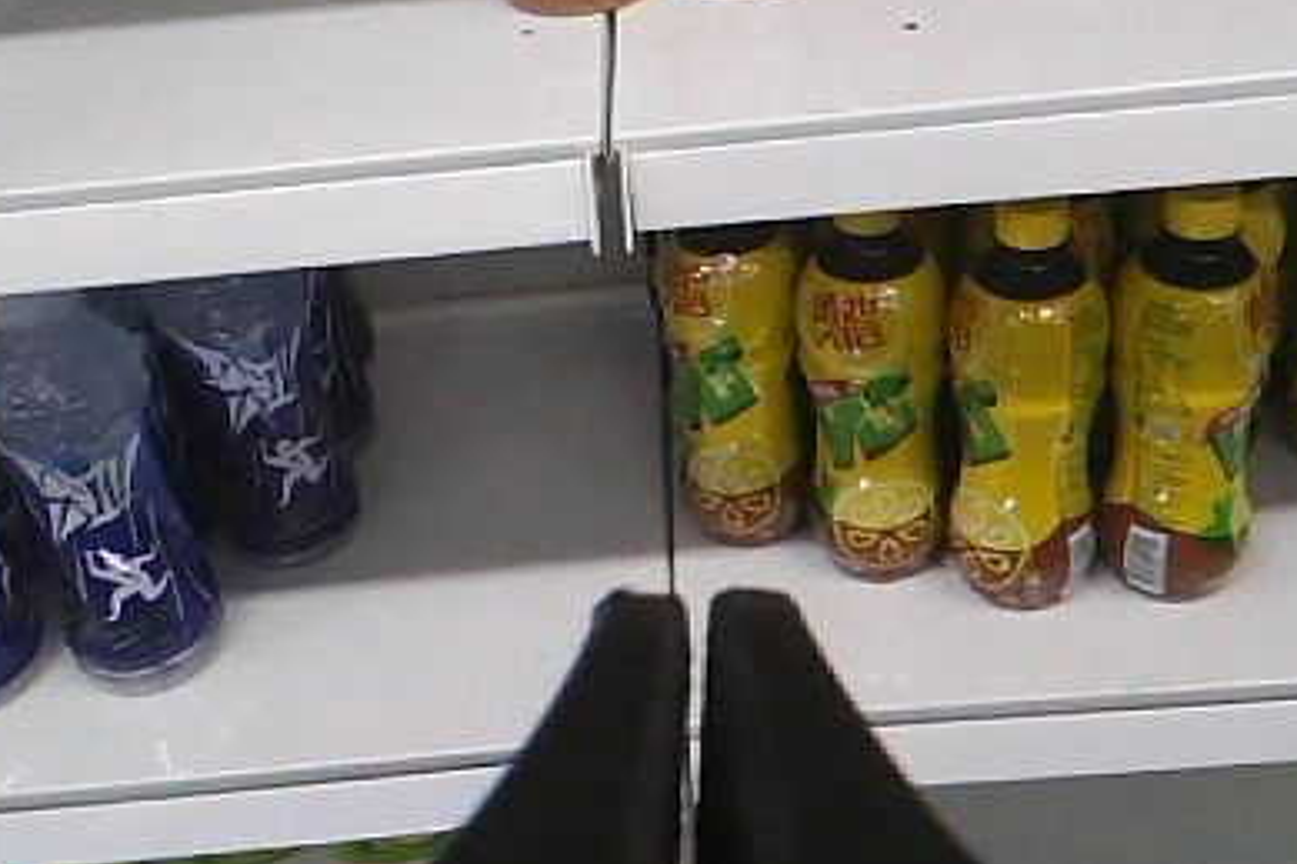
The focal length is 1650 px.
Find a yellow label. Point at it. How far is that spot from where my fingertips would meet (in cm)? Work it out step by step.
Where the fingertips would meet: pixel (697, 711), depth ≈ 12.0 cm
Yellow label: pixel (1185, 345), depth ≈ 67.9 cm
Ahead = object depth - fingertip depth = 67.9 - 12.0 = 55.9 cm
Right of the fingertips ≈ 20.1 cm
Down from the fingertips ≈ -1.2 cm
Total distance = √(ahead² + right² + down²) = √(55.9² + 20.1² + (-1.2)²) = 59.4 cm
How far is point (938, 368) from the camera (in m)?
0.73
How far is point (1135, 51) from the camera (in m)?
0.57
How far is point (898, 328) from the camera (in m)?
0.71
